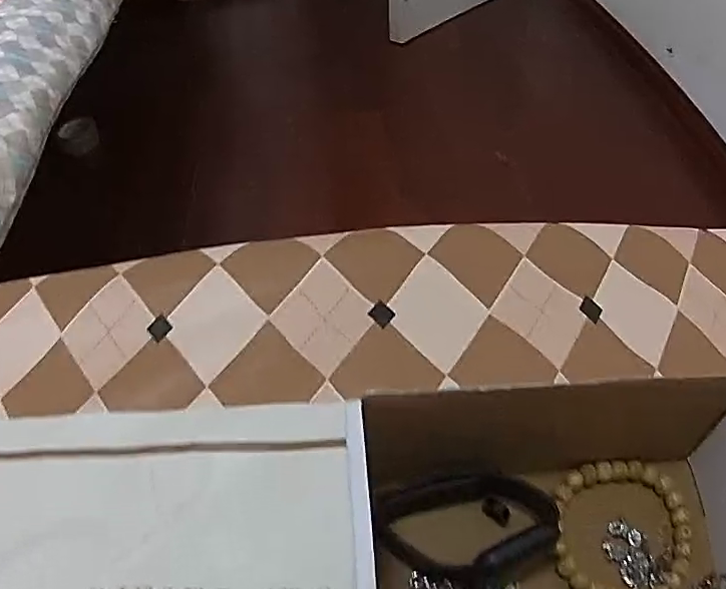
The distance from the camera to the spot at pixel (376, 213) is 107 cm.
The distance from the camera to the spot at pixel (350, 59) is 147 cm.
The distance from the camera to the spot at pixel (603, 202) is 112 cm.
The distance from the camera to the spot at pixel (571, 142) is 125 cm.
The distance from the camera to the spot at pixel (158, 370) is 31 cm.
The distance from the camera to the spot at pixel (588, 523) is 25 cm.
